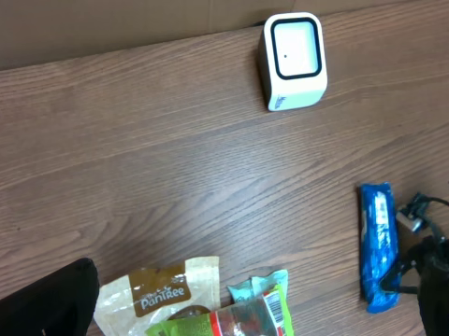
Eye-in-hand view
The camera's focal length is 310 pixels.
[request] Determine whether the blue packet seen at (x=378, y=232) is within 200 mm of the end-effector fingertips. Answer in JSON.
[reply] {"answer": false}
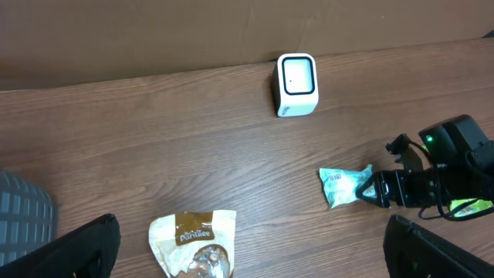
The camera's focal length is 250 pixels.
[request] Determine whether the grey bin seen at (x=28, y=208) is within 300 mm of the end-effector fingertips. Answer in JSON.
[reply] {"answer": false}
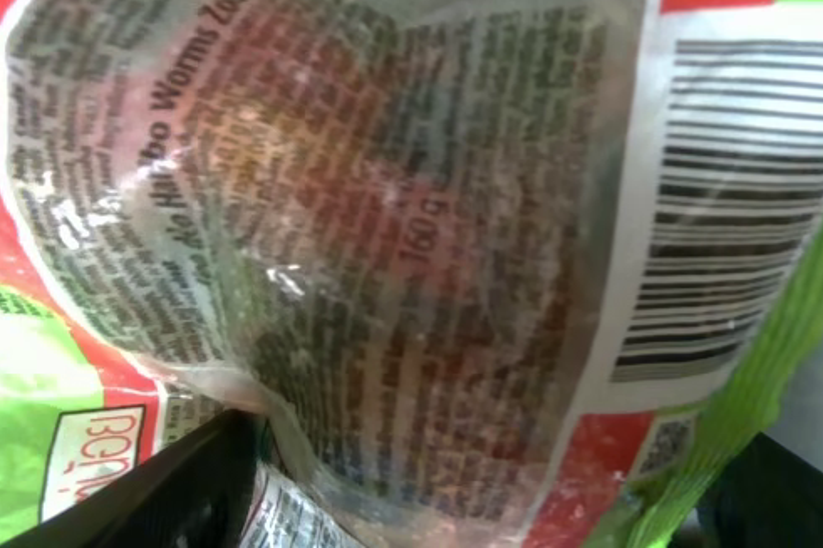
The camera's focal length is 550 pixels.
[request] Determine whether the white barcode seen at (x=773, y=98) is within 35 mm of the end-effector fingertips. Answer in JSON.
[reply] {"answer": false}
